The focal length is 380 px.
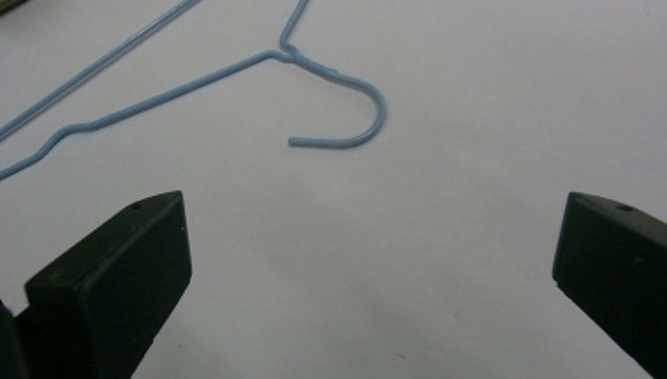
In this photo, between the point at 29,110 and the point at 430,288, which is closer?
the point at 430,288

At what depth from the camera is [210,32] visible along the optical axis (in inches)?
11.08

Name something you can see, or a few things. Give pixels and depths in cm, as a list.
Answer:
- hook [381,110]: 22.4 cm

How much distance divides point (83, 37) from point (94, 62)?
0.036 m

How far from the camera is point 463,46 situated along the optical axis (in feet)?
0.794

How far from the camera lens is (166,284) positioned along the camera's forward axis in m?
0.082

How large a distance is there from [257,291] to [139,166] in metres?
0.111

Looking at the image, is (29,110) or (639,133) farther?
(29,110)

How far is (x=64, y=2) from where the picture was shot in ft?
1.064

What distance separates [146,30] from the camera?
0.292 meters

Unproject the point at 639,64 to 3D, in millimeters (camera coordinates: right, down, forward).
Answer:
(177, -72, 219)

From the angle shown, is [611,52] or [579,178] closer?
[579,178]

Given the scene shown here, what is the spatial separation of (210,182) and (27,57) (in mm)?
209

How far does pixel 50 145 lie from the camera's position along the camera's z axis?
0.791ft

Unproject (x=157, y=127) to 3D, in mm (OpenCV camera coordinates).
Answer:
(-111, -39, 241)

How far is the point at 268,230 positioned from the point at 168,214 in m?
0.113

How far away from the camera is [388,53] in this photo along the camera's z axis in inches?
9.74

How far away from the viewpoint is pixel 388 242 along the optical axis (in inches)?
7.24
